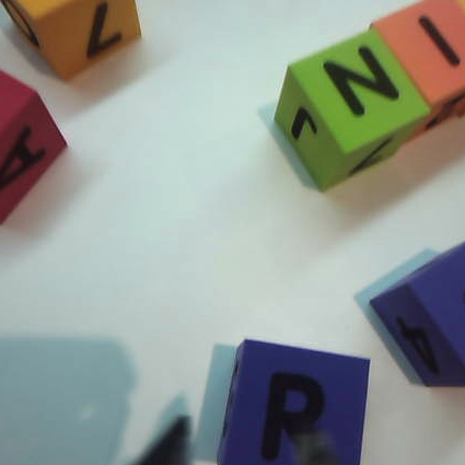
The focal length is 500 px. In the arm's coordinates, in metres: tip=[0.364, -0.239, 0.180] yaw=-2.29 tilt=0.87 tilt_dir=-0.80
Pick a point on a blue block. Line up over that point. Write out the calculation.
Blue block: pixel (285, 384)
Going straight down, the gripper lands at: (238, 430)
Offset right in the image ≈ 0.016 m
Offset up in the image ≈ 0.017 m
Image right, in the arm's axes = (cos(yaw), sin(yaw)) = (cos(-2.29), sin(-2.29)) = (-0.659, -0.752)
Image up, in the arm's axes = (-sin(yaw), cos(yaw)) = (0.752, -0.659)
Move = offset right × image right + offset up × image up = 0.016 × (-0.659, -0.752) + 0.017 × (0.752, -0.659) = (0.002, -0.023) m
Target = tip + move = (0.364, -0.239) + (0.002, -0.023) = (0.366, -0.262) m
Distance to move = √(0.002² + (-0.023)²) = 0.023 m
Already lined up (within 0.02 m)? 0.023 ≥ 0.02, so no
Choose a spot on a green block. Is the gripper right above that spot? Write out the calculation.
Green block: pixel (350, 104)
Going straight down, the gripper lands at: (238, 430)
Offset right in the image ≈ 0.043 m
Offset up in the image ≈ 0.141 m
Image right, in the arm's axes = (cos(yaw), sin(yaw)) = (cos(-2.29), sin(-2.29)) = (-0.659, -0.752)
Image up, in the arm's axes = (-sin(yaw), cos(yaw)) = (0.752, -0.659)
Move = offset right × image right + offset up × image up = 0.043 × (-0.659, -0.752) + 0.141 × (0.752, -0.659) = (0.078, -0.125) m
Target = tip + move = (0.364, -0.239) + (0.078, -0.125) = (0.442, -0.364) m
Distance to move = √(0.078² + (-0.125)²) = 0.147 m
Lined up (within 0.02 m)? 0.147 ≥ 0.02, so no
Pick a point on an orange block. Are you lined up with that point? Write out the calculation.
Orange block: pixel (444, 53)
Going straight down, the gripper lands at: (238, 430)
Offset right in the image ≈ 0.090 m
Offset up in the image ≈ 0.176 m
Image right, in the arm's axes = (cos(yaw), sin(yaw)) = (cos(-2.29), sin(-2.29)) = (-0.659, -0.752)
Image up, in the arm's axes = (-sin(yaw), cos(yaw)) = (0.752, -0.659)
Move = offset right × image right + offset up × image up = 0.090 × (-0.659, -0.752) + 0.176 × (0.752, -0.659) = (0.073, -0.184) m
Target = tip + move = (0.364, -0.239) + (0.073, -0.184) = (0.437, -0.423) m
Distance to move = √(0.073² + (-0.184)²) = 0.198 m
Lined up (within 0.02 m)? 0.198 ≥ 0.02, so no
